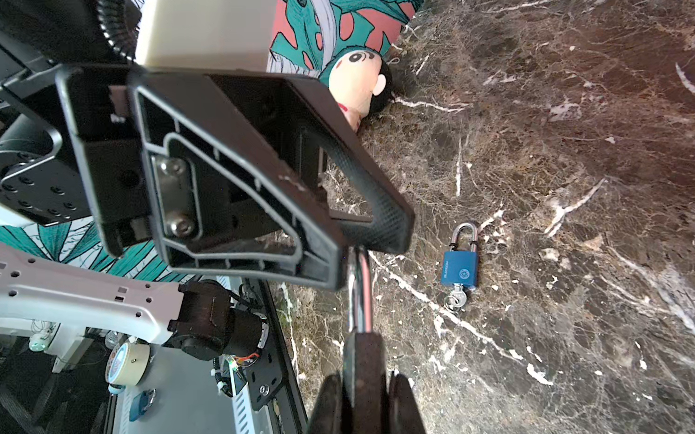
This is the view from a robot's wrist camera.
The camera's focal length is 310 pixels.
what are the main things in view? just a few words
black gripper, robot arm, doll, padlock, roll of tape, marbled surface

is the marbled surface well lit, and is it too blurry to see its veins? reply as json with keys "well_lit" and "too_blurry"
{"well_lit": true, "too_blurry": false}

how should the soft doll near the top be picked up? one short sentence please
grip it gently around the body or head so the soft fabric isn't pulled or squashed too hard.

What depth would a depth sensor at the camera report for the padlock near (363,422) in inches?
3.0

Check which of the spot at pixel (591,295) and the spot at pixel (370,350) is farther from the camera.
spot at pixel (591,295)

